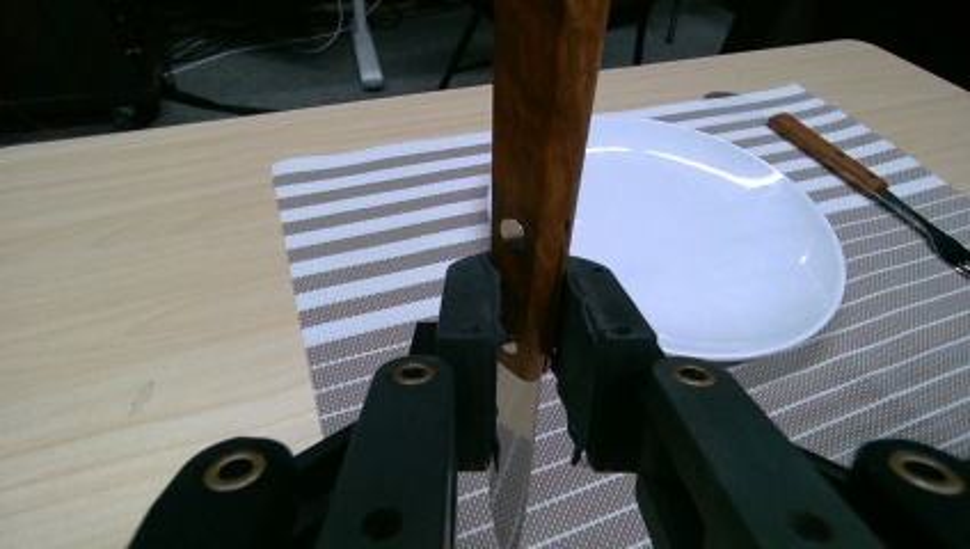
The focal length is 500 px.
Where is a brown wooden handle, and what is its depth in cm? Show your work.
Pixel: (785, 124)
Edges: (774, 116), (879, 191)
Span in pixels = √((879 − 774)² + (191 − 116)²) = 129 px
True span ≈ 9.4 cm
Distance from the camera = focal length × true span / span in pixels = 500 × 9.4 / 129 = 36.4 cm
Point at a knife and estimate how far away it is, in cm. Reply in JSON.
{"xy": [550, 30], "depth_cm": 6.7}
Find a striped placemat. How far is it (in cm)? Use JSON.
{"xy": [383, 207], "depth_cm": 30.4}
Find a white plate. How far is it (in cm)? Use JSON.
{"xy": [712, 239], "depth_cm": 29.5}
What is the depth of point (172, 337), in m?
0.233
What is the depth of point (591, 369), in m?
0.080
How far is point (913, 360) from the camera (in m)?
0.251
